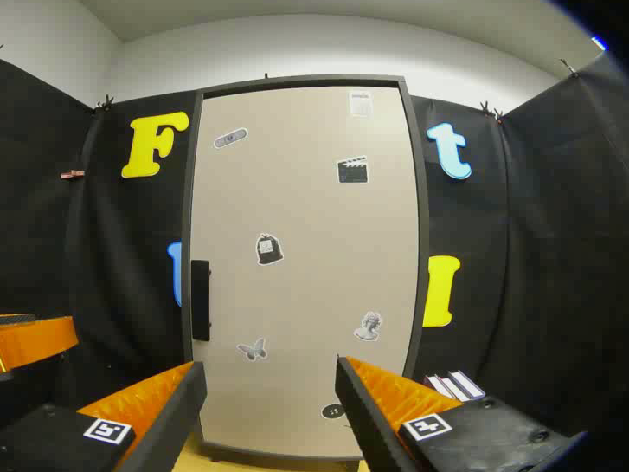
**Question:** Guess how far the cabinet door located at x=307, y=266 is from the lens. Round it.
**Answer:** 39 cm

**Question:** Need to know if the spot at pixel x=424, y=294 is further from the camera than the spot at pixel x=137, y=184. True or false?
**Answer:** false

**Question:** How far into the scene is the spot at pixel x=143, y=120, counting from the camera? Round it.
**Answer:** 98 cm

**Question:** How far back from the lens is the spot at pixel x=87, y=217? Round it.
**Answer:** 93 cm

